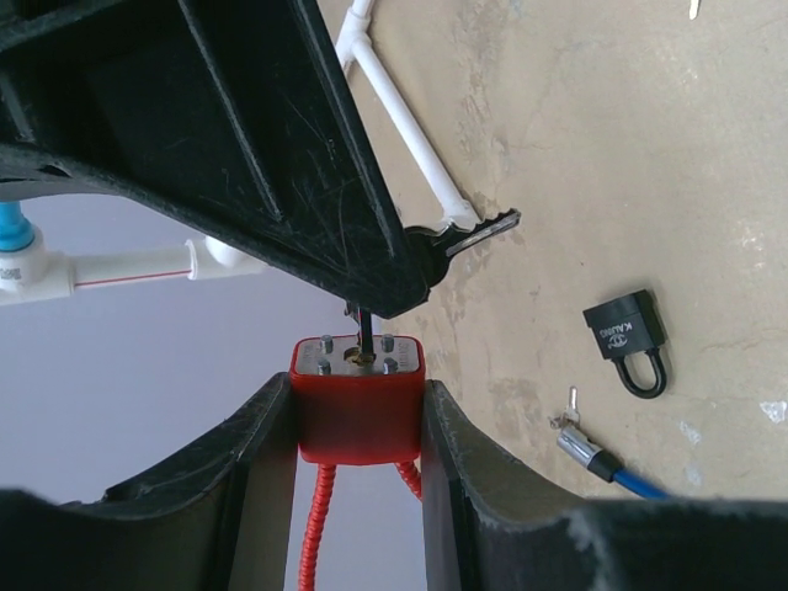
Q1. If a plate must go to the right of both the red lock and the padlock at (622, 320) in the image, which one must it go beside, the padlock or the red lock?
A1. the padlock

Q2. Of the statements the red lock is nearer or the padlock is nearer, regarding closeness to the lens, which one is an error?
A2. the padlock is nearer

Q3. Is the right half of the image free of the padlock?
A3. no

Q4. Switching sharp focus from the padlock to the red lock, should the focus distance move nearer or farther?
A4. nearer

